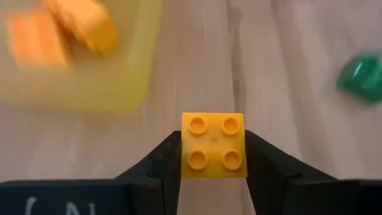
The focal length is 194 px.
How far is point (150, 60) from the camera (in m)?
0.169
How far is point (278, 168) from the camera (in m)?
0.065
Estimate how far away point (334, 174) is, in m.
0.141
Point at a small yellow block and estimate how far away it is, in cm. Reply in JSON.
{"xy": [213, 145], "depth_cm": 9.4}
